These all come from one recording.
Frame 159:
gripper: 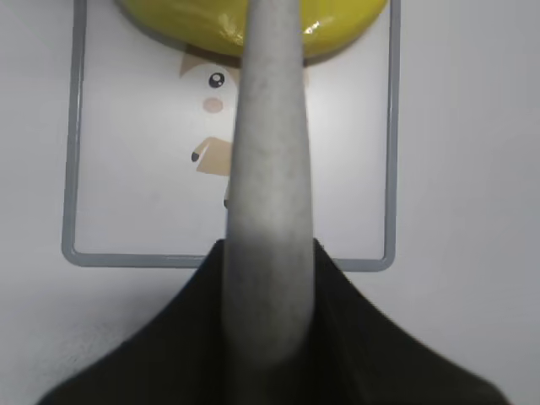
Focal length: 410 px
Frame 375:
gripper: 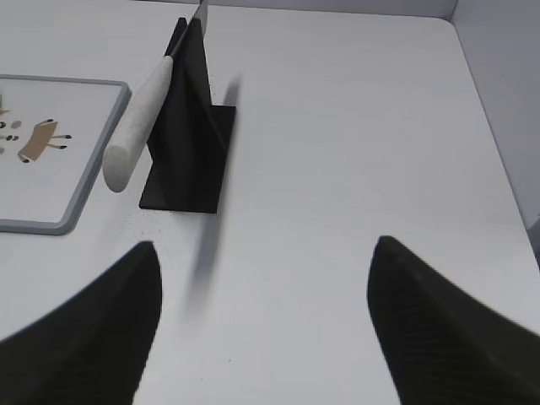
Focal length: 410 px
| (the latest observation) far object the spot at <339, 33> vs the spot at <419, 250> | the spot at <339, 33> |
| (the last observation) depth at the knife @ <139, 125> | 28.2 cm |
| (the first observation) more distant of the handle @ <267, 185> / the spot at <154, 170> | the spot at <154, 170> |
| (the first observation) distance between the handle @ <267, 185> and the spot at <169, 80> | 21.9 cm |
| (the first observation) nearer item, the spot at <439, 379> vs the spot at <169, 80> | the spot at <439, 379> |
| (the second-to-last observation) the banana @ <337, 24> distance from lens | 26.1 cm |
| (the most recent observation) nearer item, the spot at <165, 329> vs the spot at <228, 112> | the spot at <165, 329> |
